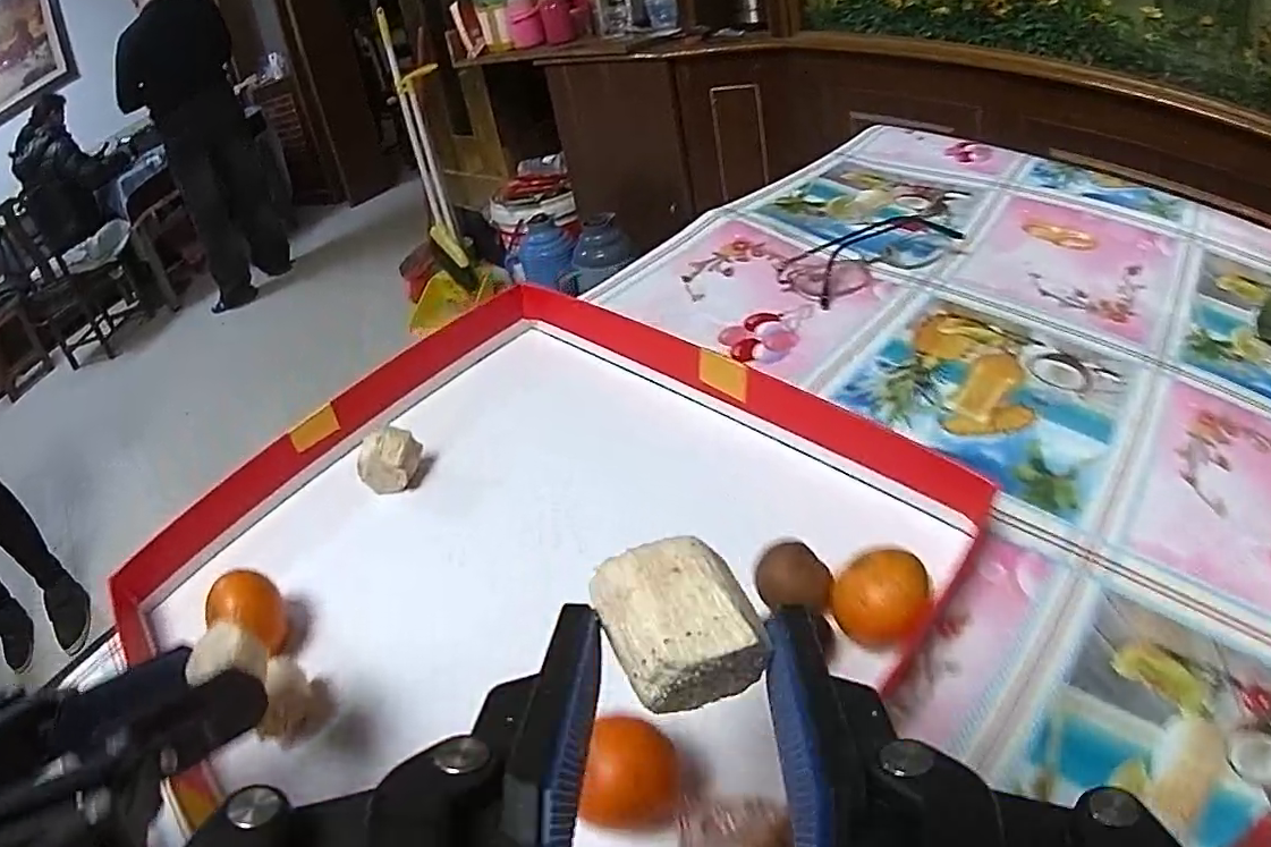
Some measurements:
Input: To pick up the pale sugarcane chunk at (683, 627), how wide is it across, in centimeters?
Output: 2.4 cm.
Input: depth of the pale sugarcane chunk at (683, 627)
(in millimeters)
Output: 108 mm.
